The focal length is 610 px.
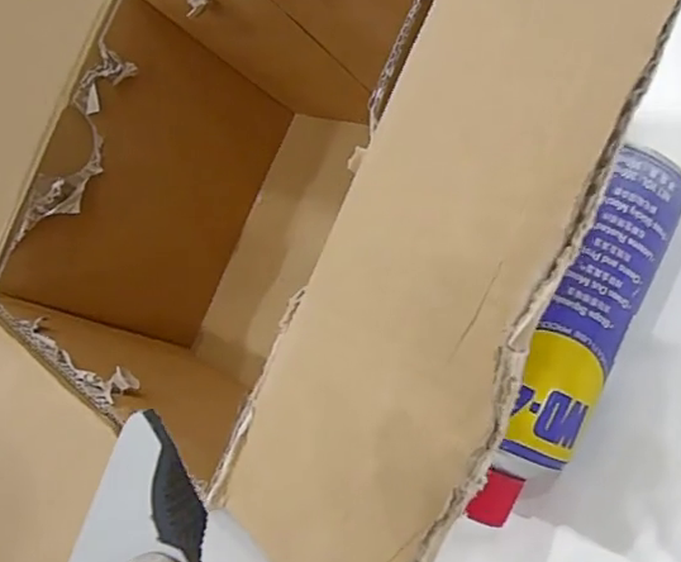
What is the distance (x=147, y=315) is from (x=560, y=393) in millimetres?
370

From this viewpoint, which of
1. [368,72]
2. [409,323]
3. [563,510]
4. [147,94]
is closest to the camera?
[409,323]

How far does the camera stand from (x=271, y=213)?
556 mm

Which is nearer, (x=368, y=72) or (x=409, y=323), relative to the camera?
(x=409, y=323)

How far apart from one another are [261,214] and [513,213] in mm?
413

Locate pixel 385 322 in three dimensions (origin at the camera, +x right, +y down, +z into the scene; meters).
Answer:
(0.014, 0.017, 0.201)

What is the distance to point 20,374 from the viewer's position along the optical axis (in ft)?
1.225

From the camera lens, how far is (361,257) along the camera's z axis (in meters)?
0.224

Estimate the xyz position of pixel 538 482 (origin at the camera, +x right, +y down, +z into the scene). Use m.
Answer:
(0.106, 0.117, 0.318)

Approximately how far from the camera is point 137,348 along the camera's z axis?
47.3 centimetres

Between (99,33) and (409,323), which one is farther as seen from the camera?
(99,33)

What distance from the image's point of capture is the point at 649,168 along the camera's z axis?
27.2cm

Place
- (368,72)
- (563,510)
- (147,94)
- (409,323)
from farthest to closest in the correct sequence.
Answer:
(147,94)
(368,72)
(563,510)
(409,323)

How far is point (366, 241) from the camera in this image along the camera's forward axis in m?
0.224

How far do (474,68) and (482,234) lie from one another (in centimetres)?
6.3

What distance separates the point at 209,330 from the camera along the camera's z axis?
0.560 meters

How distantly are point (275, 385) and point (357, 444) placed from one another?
6.0 centimetres

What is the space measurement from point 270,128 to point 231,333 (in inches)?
6.98

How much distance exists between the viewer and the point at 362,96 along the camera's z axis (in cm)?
45.2

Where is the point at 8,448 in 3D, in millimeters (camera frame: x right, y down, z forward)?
(-165, 89, 348)

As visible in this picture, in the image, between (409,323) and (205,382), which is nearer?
(409,323)

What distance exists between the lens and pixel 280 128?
57.1cm

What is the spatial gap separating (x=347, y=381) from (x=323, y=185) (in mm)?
332
